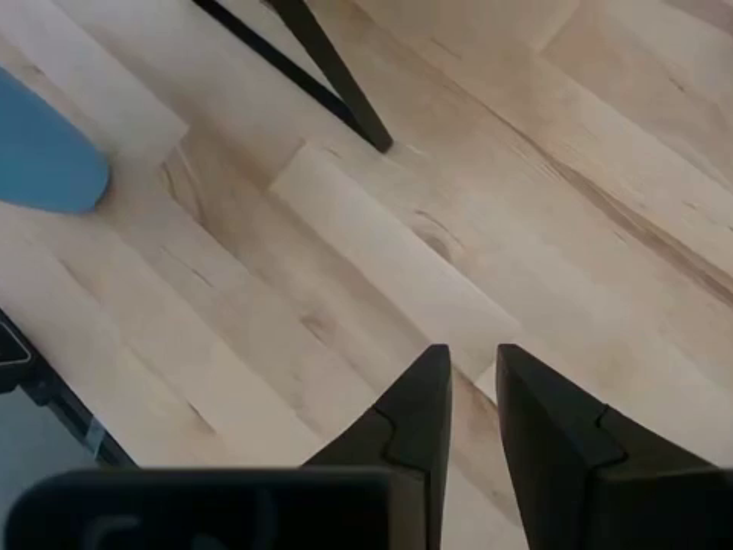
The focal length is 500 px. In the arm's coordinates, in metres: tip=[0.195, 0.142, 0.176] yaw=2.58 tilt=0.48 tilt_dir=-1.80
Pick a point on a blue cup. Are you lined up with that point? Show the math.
Blue cup: at (25, 159)
Where the gripper would land: (505, 340)
Gap right in the image ~ -0.277 m
Gap up in the image ~ 0.104 m
Image right, in the arm's axes = (cos(yaw), sin(yaw)) = (cos(2.58), sin(2.58)) = (-0.846, 0.533)
Image up, in the arm's axes = (-sin(yaw), cos(yaw)) = (-0.533, -0.846)
Move = gap right * image right + gap up * image up = -0.277 * (-0.846, 0.533) + 0.104 * (-0.533, -0.846) = (0.179, -0.236) m
Target = tip + move = (0.195, 0.142) + (0.179, -0.236) = (0.374, -0.094) m
Length of the move = sqrt(0.179**2 + (-0.236)**2) = 0.296 m
Lined up (within 0.02 m)? 0.296 >= 0.02, so no
